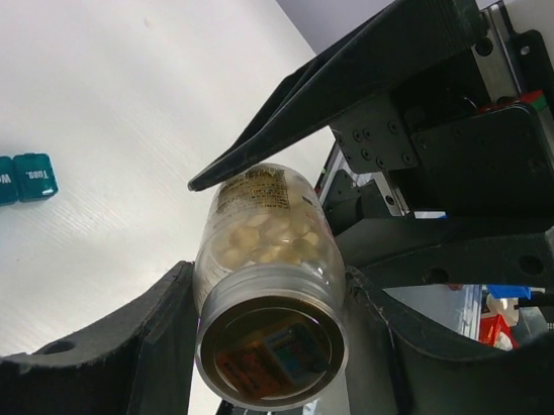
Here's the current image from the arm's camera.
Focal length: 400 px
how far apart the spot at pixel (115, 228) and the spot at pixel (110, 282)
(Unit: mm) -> 54
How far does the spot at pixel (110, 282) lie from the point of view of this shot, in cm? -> 38.6
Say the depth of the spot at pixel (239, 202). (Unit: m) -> 0.137
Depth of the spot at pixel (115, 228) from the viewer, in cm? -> 40.2
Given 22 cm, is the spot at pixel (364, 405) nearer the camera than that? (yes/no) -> Yes.
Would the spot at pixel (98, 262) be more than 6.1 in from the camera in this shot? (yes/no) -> Yes.
